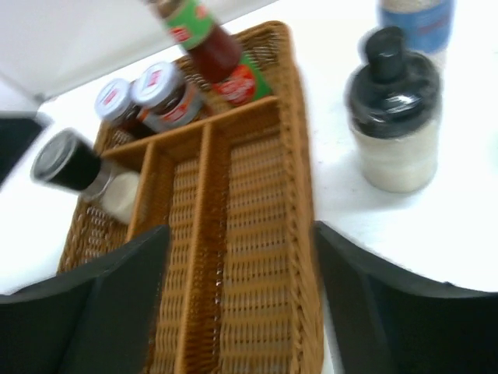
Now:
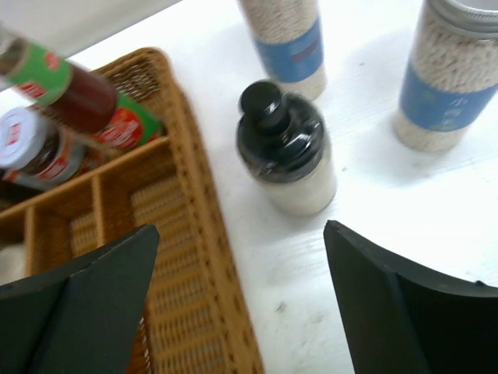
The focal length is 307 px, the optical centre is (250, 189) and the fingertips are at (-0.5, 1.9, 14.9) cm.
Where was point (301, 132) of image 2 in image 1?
[414, 86]
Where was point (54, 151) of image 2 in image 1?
[179, 98]
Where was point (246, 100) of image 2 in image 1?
[371, 44]
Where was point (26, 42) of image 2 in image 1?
out of view
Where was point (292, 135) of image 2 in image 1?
[405, 89]
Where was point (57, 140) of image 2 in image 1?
[184, 90]
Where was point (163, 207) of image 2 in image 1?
[259, 164]
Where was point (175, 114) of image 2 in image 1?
[289, 78]
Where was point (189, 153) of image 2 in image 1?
[295, 114]
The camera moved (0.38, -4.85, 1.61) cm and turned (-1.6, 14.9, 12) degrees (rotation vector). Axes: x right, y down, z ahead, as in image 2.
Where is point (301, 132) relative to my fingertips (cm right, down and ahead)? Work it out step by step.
In image 1: (414, 86)
Lens distortion: small
Without the rotation = (414, 86) rotated by (1.6, -14.9, -12) degrees = (301, 64)
Shift in y = 64 - 132 = -68 px
Pixels from centre = 64 - 189 = -125 px
Depth = (focal length × move down - pixels from centre × move ahead) / shift = (307 × (-4.85) - (-125) × 1.61) / (-68) = (-1488.95 - (-201.25)) / (-68) = -1287.7 / (-68) = 18.9 cm
Right of the camera = (x - centre x) × depth / focal length = (301 - 250) × 18.9 / 307 = 3.1 cm
Down from the camera = (y - centre y) × depth / focal length = (132 - 189) × 18.9 / 307 = -3.5 cm
From the fingertips = (right, down, depth) - fingertips = (3.1, -3.5, 18.9) - (-0.5, 1.9, 14.9) = (3.6, -5.4, 4.0) cm
Between the fingers? no
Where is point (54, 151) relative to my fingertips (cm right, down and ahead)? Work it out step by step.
In image 1: (179, 98)
Lens distortion: small
Without the rotation = (179, 98) rotated by (1.6, -14.9, -12) degrees = (65, 106)
Shift in y = 106 - 151 = -45 px
Pixels from centre = 106 - 189 = -83 px
Depth = (focal length × move down - pixels from centre × move ahead) / shift = (307 × (-4.85) - (-83) × 1.61) / (-45) = (-1488.95 - (-133.63)) / (-45) = -1355.32 / (-45) = 30.1 cm
Right of the camera ≈ -19.4 cm
Down from the camera ≈ -3.8 cm
From the fingertips = (right, down, depth) - fingertips = (-19.4, -3.8, 30.1) - (-0.5, 1.9, 14.9) = (-18.9, -5.7, 15.2) cm
Between the fingers? no
